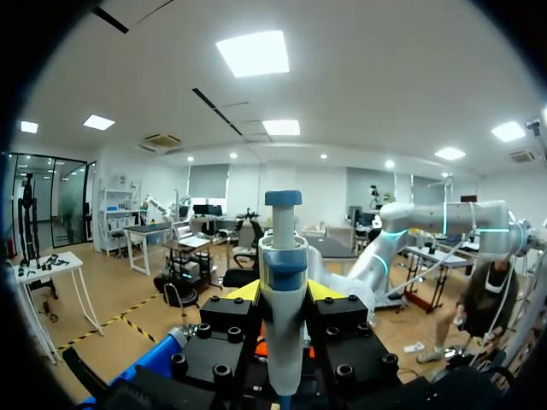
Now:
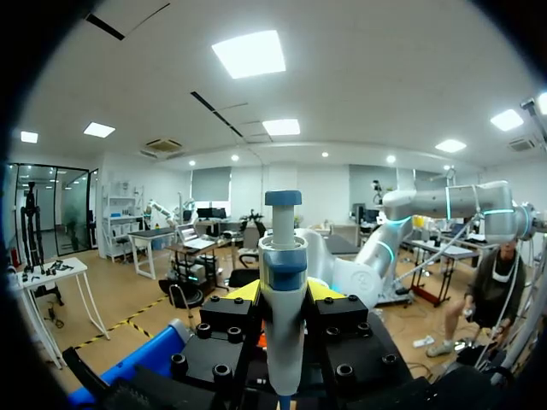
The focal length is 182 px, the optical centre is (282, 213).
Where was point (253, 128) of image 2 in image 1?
[253, 127]
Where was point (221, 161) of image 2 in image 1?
[220, 159]
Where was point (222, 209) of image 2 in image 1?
[218, 206]
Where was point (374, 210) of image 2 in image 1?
[370, 214]
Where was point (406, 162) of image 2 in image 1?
[404, 168]
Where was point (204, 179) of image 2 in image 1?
[202, 176]
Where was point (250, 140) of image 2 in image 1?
[250, 139]
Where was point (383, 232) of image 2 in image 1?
[378, 245]
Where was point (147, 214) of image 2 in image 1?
[143, 210]
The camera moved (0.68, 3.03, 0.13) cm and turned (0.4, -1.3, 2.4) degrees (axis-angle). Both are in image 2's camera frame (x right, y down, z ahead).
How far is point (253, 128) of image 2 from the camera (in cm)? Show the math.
Match in image 1: (253, 127)
Lens distortion: too large to triangulate
Depth ≈ 302.6 cm
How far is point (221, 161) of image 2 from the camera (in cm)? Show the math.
Match in image 1: (220, 159)
Lens distortion: small
With the camera's turn undone = (220, 159) rotated by (-0.4, 1.3, -2.4) degrees = (223, 163)
Disparity in x = 223 - 221 = 2 px, too small to triangulate
Depth ≈ 496.3 cm
